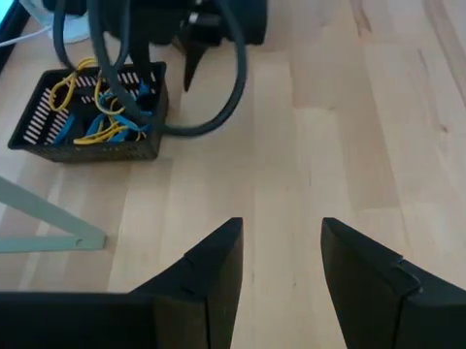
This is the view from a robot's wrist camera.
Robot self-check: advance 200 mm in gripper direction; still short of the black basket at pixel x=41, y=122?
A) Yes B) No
A
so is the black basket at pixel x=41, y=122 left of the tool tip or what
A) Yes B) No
A
